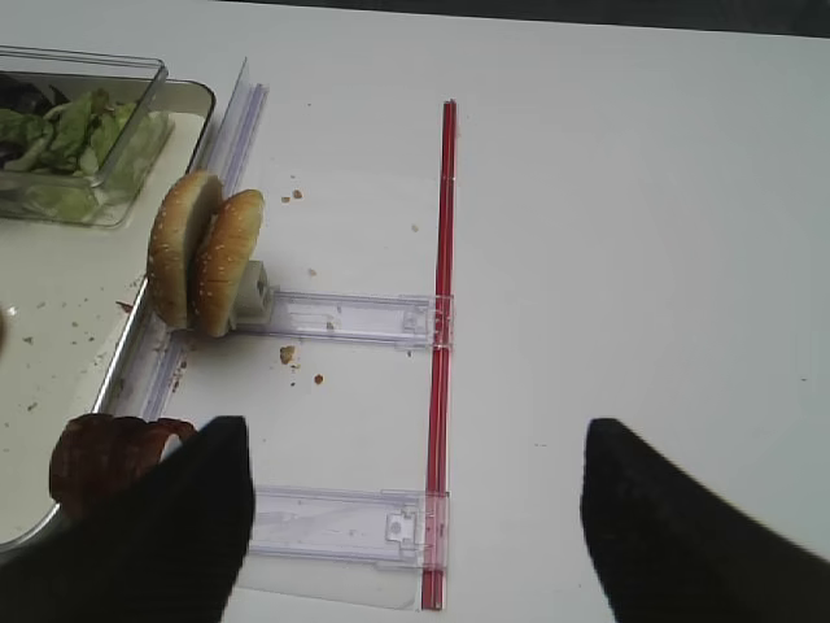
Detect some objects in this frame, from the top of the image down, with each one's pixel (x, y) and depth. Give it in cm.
- green lettuce: [110, 123], 46.5 cm
- green lettuce: [22, 130], 45.7 cm
- clear plastic container: [101, 134], 45.4 cm
- green lettuce: [62, 153], 44.5 cm
- green lettuce: [33, 153], 44.7 cm
- metal tray: [71, 305], 40.7 cm
- dark red sliced food: [96, 457], 28.9 cm
- red strip: [432, 591], 31.6 cm

